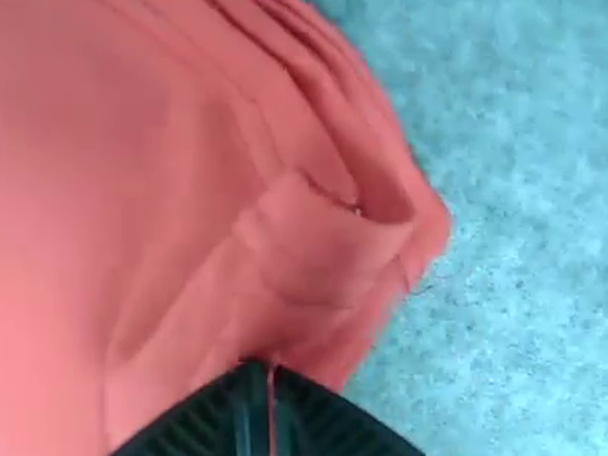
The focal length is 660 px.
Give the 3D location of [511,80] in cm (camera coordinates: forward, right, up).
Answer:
(15.9, 4.9, 3.5)

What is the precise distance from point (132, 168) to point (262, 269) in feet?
0.123

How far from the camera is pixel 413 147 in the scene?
0.531 feet

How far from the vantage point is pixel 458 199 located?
0.169m

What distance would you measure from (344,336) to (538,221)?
0.191 feet

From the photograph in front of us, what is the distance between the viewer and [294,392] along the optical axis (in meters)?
0.123

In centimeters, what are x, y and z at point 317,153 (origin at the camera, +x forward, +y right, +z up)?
(15.0, 0.3, 1.7)

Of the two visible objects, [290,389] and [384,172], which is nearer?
[290,389]

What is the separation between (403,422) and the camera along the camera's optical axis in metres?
0.193

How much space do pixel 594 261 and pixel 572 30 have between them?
0.194 feet

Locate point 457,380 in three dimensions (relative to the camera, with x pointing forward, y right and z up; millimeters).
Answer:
(188, 44, -44)

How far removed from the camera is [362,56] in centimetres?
15.4

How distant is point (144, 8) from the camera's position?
0.140m

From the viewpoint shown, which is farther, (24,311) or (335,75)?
(24,311)

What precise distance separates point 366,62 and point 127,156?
0.058 metres

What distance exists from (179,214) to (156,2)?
0.046m

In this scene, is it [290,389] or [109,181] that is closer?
[290,389]

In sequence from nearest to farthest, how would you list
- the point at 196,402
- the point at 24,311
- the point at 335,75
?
the point at 196,402
the point at 335,75
the point at 24,311

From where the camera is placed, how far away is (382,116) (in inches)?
5.89

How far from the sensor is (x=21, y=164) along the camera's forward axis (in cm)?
15.2

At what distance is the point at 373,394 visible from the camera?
189mm

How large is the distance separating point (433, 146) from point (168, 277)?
7.3cm

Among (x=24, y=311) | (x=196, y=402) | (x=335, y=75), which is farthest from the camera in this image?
(x=24, y=311)
